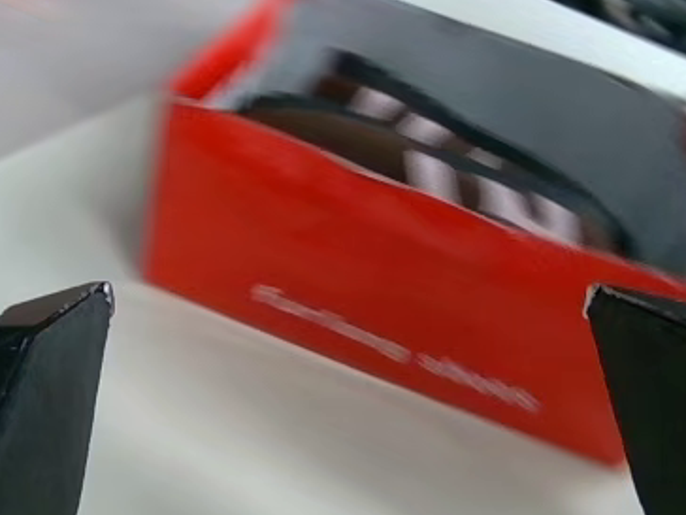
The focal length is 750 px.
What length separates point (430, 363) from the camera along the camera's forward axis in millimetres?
256

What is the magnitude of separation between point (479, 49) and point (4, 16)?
9.96 inches

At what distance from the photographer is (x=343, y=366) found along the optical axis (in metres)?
0.27

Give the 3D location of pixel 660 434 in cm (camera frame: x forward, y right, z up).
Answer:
(8.8, 3.7, -2.0)

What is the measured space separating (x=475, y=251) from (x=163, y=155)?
0.10 meters

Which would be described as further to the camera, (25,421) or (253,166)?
(253,166)

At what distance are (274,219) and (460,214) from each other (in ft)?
0.19

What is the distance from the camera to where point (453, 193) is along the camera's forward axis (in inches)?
9.94

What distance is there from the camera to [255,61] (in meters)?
0.29

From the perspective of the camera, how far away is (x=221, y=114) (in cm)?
21.7

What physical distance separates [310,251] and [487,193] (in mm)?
66

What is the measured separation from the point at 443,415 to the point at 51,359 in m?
0.21

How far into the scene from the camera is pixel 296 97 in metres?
0.27

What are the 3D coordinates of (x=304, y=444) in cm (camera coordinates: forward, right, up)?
(24.3, -1.3, -6.1)

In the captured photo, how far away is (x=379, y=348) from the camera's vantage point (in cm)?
25.7

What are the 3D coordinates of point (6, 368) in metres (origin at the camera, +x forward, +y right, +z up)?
(0.070, -0.033, -0.011)

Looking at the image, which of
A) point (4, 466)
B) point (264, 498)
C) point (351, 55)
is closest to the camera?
point (4, 466)

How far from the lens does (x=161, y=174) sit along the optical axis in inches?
9.26

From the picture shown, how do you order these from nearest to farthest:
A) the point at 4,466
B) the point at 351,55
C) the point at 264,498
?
the point at 4,466 < the point at 264,498 < the point at 351,55

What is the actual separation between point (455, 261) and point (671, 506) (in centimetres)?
14.5

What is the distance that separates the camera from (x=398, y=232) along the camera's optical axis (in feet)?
0.74

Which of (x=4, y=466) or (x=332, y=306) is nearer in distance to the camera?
(x=4, y=466)

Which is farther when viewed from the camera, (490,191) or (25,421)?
(490,191)
